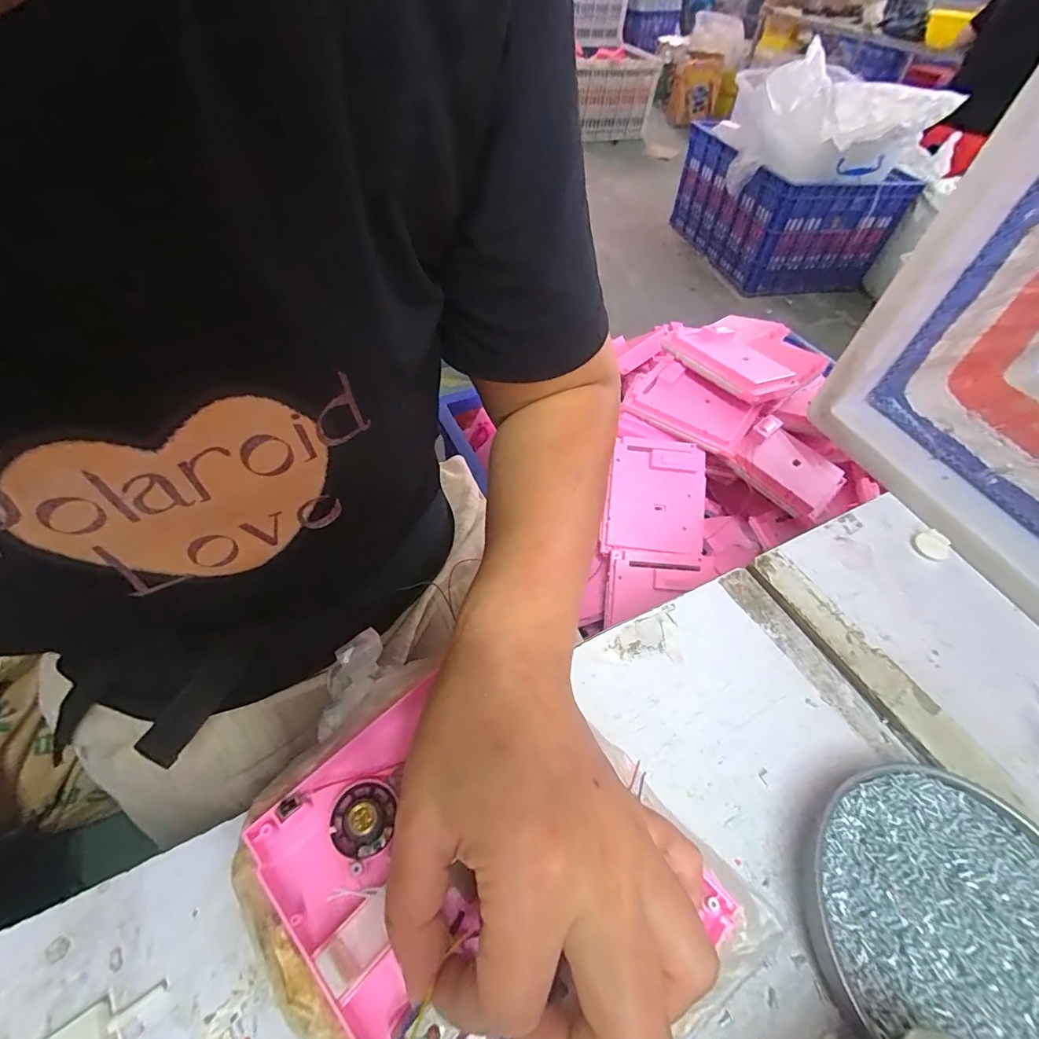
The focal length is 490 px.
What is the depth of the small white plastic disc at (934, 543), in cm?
37.0
